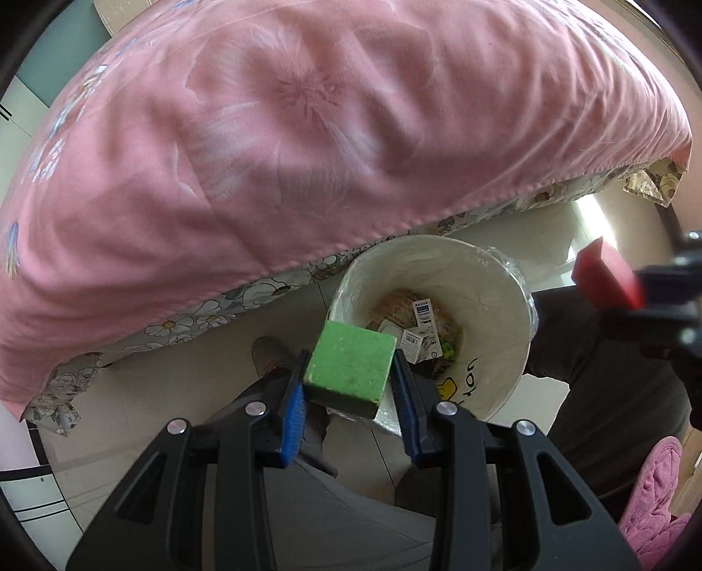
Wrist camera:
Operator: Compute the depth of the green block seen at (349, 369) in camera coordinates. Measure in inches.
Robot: Approx. 3.8 in
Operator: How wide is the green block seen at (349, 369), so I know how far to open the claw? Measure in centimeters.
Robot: Approx. 3.0 cm
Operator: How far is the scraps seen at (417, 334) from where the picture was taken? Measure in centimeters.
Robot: Approx. 50.5 cm
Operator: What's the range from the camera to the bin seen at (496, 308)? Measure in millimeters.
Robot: Approx. 325 mm
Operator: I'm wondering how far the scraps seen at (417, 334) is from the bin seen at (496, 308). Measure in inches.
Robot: Approx. 7.9 in
